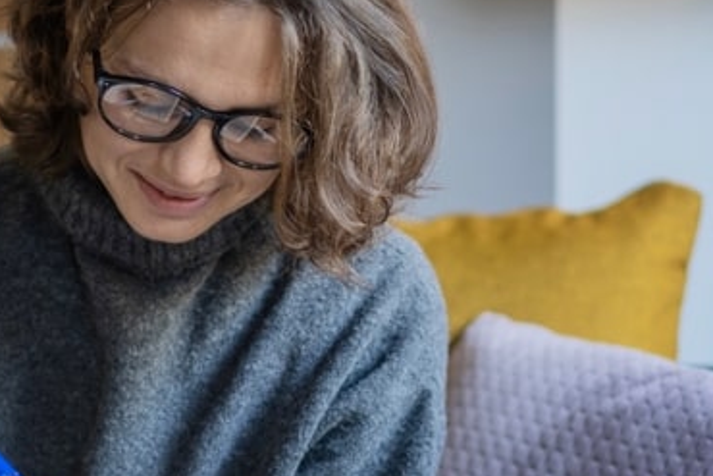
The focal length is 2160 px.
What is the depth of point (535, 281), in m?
2.172
